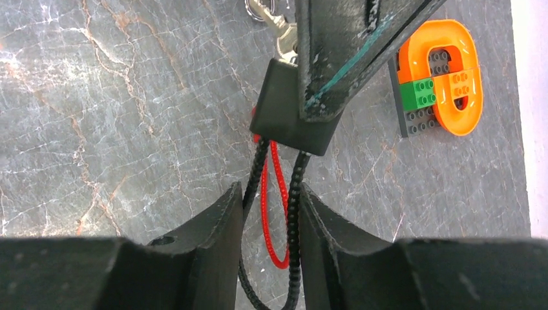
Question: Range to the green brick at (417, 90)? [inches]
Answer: About 12.3 in.

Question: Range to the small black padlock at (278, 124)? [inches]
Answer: About 4.3 in.

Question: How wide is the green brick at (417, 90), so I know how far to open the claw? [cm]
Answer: About 3.7 cm.

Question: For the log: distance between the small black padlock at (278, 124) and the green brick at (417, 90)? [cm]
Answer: About 26.5 cm.

